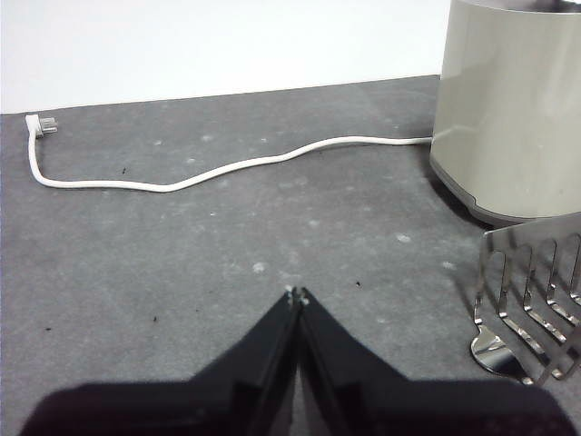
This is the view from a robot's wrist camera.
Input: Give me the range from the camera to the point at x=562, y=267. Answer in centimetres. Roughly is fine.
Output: 31 centimetres.
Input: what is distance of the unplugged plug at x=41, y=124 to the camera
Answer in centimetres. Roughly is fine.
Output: 57 centimetres.
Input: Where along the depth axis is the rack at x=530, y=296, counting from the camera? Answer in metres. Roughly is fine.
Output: 0.28 metres.
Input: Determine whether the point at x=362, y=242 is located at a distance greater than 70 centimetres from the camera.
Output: No.
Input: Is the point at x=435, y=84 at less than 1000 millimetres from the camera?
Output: Yes.
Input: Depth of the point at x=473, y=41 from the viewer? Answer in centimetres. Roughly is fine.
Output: 31 centimetres.
